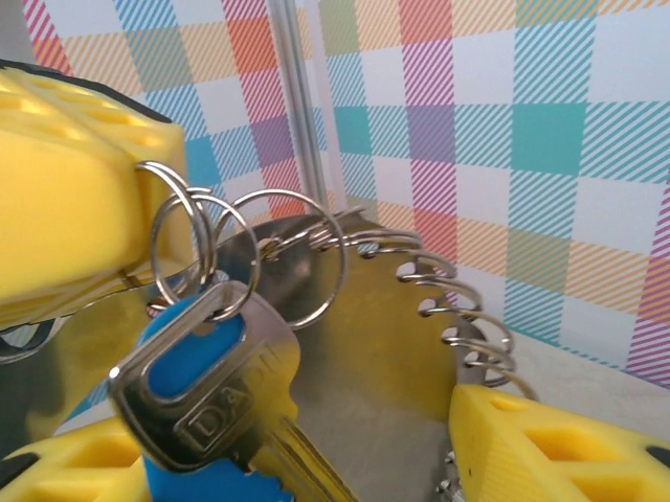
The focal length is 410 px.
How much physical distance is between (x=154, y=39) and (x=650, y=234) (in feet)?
2.42

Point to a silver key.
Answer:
(209,408)

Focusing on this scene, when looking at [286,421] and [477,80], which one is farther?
[477,80]

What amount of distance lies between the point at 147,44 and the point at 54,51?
0.13 meters

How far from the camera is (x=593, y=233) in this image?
1.712 ft

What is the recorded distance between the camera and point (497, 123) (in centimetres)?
55.9

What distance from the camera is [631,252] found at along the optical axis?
497 mm

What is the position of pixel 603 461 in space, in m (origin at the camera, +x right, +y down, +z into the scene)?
(0.041, 0.031, 0.061)

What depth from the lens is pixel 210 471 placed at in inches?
2.39

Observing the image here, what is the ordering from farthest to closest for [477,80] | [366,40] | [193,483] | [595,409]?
[366,40] > [477,80] > [595,409] > [193,483]

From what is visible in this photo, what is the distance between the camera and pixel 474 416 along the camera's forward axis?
0.08 metres

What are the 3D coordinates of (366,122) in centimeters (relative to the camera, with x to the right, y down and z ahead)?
(6.6, -23.2, 73.5)

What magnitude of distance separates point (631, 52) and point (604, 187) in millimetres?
147

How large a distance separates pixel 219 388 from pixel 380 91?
2.275ft

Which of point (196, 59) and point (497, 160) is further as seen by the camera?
point (196, 59)

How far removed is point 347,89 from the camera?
739mm

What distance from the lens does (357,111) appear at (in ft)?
2.43

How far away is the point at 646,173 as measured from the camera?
1.493 ft
